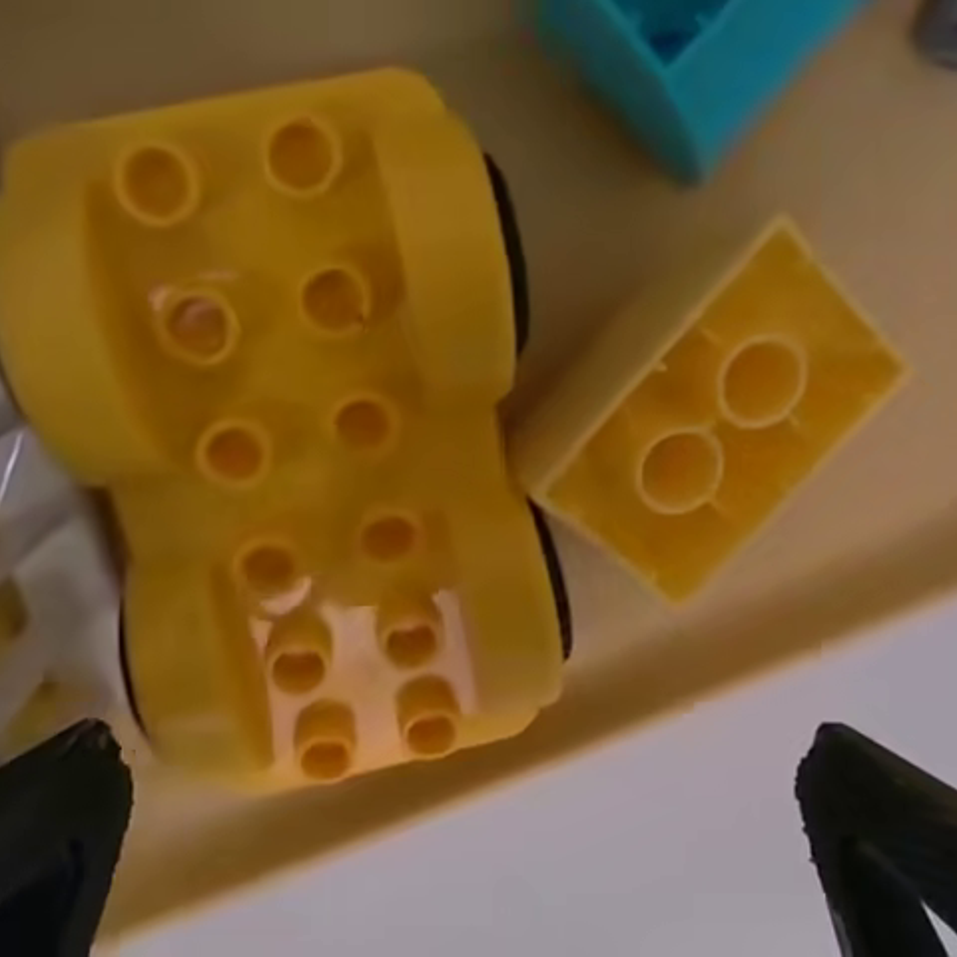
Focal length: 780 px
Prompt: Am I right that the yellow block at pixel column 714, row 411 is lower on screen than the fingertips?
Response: no

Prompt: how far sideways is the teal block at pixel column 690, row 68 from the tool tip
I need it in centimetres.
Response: right by 2.8 cm

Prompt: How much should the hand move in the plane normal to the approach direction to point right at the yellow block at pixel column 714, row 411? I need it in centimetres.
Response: right by 3.5 cm, then up by 3.5 cm

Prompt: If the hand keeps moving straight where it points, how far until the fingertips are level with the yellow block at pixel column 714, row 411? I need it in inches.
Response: 1.2 in

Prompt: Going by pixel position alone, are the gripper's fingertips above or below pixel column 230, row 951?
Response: above

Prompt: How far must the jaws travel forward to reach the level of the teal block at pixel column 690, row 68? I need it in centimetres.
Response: 3.5 cm

